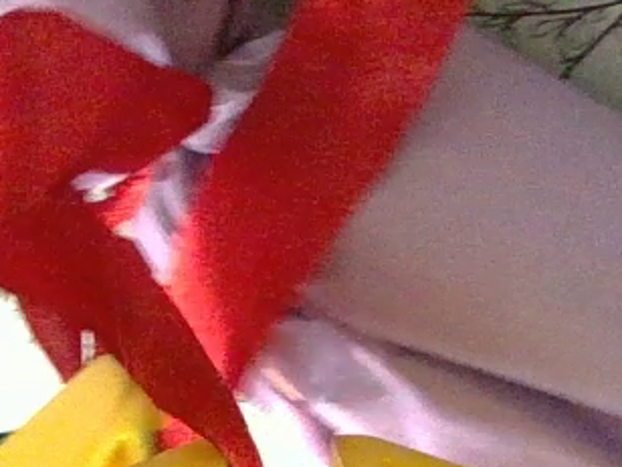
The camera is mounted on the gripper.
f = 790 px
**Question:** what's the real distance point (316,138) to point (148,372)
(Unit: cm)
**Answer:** 3.6

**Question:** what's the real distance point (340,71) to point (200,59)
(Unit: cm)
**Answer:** 2.2

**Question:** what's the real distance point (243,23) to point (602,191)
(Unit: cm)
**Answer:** 5.4

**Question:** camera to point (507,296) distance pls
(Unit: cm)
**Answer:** 9.9

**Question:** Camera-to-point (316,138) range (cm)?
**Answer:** 10.0

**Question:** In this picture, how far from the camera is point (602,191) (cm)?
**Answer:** 10.3

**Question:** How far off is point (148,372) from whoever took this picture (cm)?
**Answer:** 9.6

